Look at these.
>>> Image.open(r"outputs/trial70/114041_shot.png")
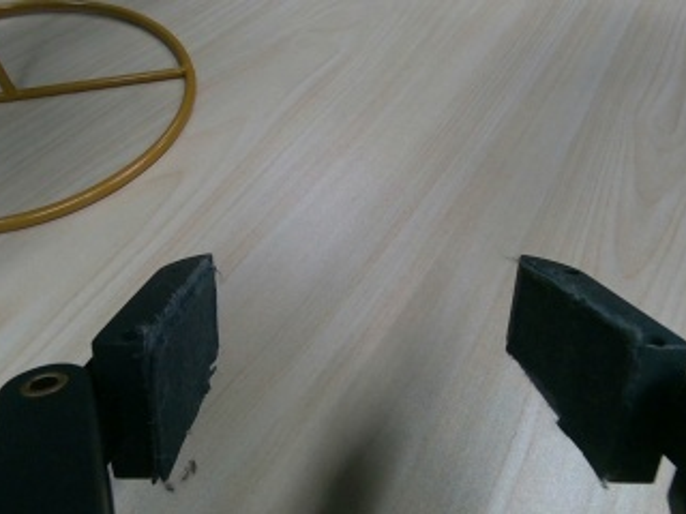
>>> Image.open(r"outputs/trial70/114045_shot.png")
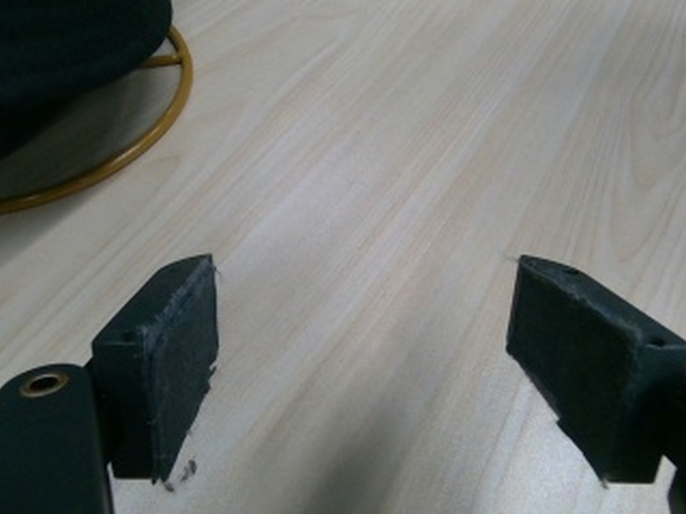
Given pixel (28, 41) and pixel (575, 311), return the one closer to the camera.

pixel (575, 311)

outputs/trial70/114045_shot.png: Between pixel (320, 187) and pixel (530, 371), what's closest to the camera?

pixel (530, 371)

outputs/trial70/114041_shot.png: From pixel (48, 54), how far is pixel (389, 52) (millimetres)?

174 mm

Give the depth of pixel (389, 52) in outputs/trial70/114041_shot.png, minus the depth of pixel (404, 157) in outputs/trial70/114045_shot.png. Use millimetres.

48 mm

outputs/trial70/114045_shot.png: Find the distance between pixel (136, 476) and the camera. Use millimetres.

71 mm

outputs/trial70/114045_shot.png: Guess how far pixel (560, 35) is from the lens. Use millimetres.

265 mm

